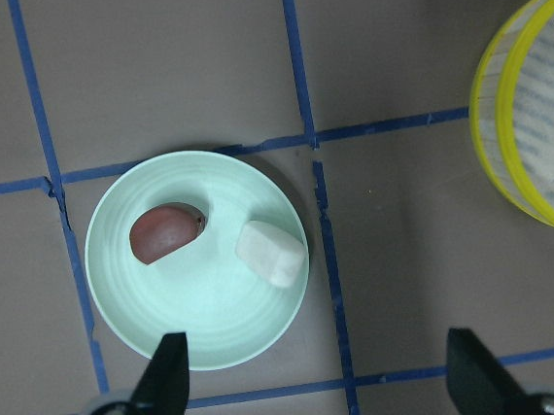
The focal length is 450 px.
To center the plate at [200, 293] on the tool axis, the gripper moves 3.5 inches to the left and 3.0 inches down.
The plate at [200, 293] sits 11.3 inches from the gripper's fingertips.
